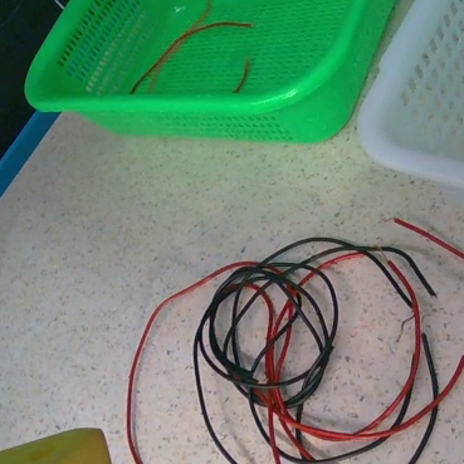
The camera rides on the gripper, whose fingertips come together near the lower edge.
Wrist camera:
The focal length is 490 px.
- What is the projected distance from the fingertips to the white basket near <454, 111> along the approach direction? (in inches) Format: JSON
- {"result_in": 10.8}
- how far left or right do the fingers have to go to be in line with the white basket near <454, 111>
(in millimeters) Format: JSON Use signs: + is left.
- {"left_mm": -106}
